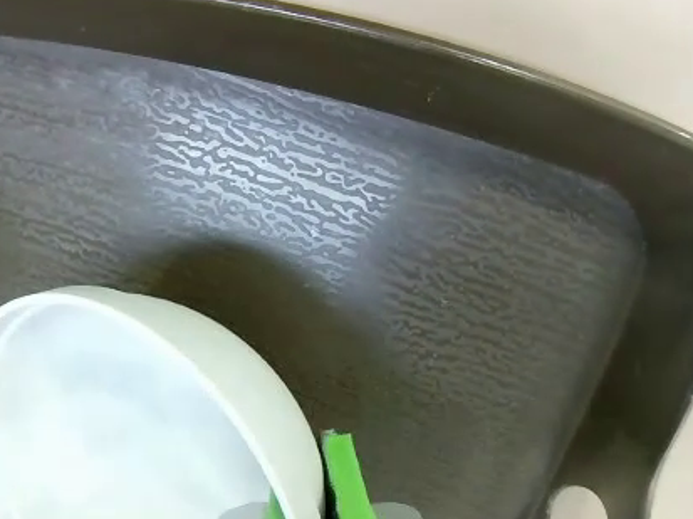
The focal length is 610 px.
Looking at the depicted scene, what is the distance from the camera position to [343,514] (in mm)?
113

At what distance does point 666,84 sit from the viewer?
0.468ft

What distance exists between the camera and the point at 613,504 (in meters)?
0.15

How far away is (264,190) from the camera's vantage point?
0.16 meters

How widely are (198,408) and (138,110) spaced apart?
84 millimetres

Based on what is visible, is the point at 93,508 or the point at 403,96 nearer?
the point at 403,96

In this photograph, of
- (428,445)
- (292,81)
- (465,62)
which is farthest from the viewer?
(428,445)

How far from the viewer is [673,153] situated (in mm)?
127

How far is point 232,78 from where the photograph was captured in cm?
15.5

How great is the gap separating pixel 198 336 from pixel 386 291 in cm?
5.8

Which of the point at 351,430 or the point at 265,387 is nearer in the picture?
the point at 265,387

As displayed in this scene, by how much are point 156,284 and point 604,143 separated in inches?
5.05

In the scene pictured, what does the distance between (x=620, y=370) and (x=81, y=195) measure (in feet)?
0.54

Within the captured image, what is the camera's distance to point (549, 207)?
0.15 meters

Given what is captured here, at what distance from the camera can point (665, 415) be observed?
5.62 inches

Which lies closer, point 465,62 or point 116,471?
point 465,62

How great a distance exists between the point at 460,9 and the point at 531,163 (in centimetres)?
4.3

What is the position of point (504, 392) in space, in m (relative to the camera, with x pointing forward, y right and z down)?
(0.169, 0.046, 0.038)

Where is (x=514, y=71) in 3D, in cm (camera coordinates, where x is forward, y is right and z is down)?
(12.4, 3.6, -4.1)

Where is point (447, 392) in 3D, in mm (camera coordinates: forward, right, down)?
(171, 29, 38)

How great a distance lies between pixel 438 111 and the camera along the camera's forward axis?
14.7 cm

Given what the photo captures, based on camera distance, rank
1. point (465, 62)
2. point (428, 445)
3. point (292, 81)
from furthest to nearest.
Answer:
point (428, 445)
point (292, 81)
point (465, 62)

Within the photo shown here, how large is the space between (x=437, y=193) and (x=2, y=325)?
0.12m
